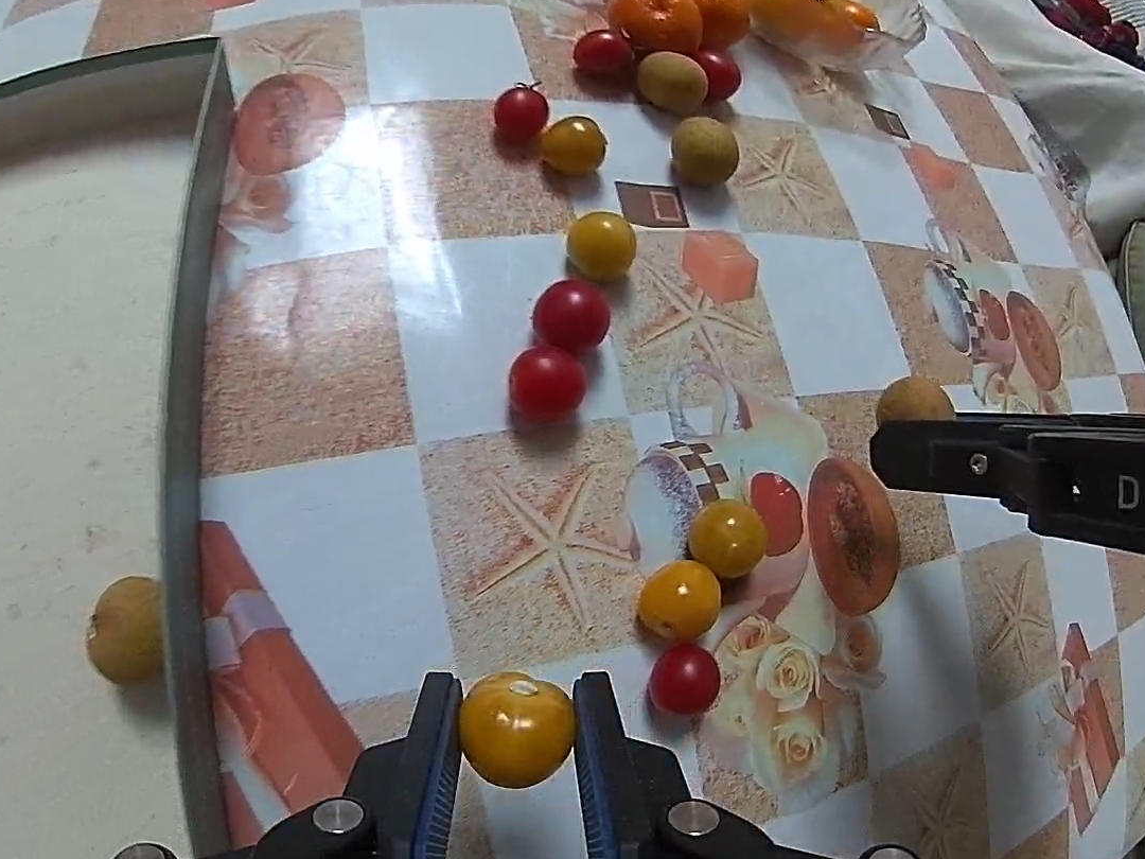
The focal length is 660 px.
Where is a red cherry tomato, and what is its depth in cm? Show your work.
Pixel: (544, 385)
Edge pixels: (508, 383), (585, 383)
Span in pixels = 585 - 508 = 77 px
Physical span ~ 2.1 cm
Depth = focal length * physical span / span in pixels = 660 * 2.1 / 77 = 18.0 cm
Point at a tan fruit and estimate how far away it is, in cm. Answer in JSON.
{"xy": [126, 634], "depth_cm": 13.1}
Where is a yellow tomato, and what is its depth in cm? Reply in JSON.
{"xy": [514, 720], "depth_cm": 10.7}
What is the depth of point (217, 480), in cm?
16.6
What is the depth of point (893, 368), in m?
0.215
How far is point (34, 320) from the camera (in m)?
0.156
